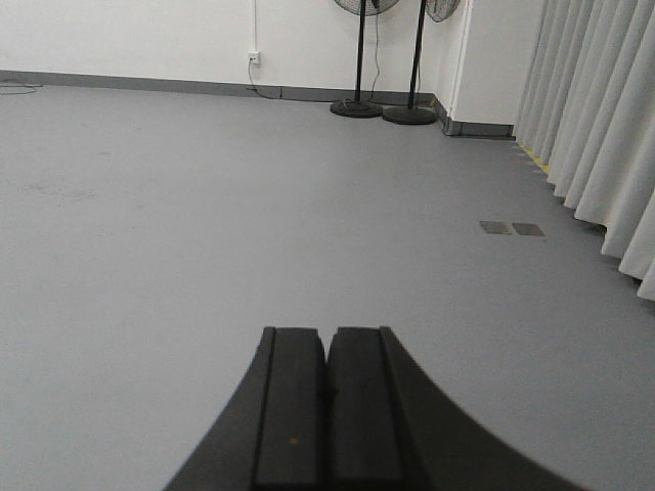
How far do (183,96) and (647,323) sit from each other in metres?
3.376

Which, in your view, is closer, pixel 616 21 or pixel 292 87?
pixel 616 21

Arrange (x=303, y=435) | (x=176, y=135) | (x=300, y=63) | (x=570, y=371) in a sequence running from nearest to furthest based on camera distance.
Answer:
(x=303, y=435) < (x=570, y=371) < (x=176, y=135) < (x=300, y=63)

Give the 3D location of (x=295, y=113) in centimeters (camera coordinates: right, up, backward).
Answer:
(-22.7, 82.8, -362.7)

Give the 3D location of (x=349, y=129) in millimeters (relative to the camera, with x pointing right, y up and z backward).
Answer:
(148, 654, -3335)

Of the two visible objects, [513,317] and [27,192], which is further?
[27,192]

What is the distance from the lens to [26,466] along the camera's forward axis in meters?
1.092

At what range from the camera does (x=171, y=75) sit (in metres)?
3.960

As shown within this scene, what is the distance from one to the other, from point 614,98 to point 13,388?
2.218m

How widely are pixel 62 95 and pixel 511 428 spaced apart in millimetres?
3782

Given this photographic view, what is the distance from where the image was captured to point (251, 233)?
2035 mm

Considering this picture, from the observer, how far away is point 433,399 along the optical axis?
105 millimetres

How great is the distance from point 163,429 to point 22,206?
1455mm

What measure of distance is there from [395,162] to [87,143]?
1.742 meters

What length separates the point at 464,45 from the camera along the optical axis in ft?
9.926

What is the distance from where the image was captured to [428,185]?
2.536m

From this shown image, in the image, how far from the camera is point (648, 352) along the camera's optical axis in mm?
1488

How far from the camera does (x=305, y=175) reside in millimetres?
2597

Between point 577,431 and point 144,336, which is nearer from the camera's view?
point 577,431

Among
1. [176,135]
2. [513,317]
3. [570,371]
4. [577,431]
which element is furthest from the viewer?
[176,135]

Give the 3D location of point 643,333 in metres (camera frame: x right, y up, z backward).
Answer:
(0.968, -0.324, -1.563)

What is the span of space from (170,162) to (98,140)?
0.568 m

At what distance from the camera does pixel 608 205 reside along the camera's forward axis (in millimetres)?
2045
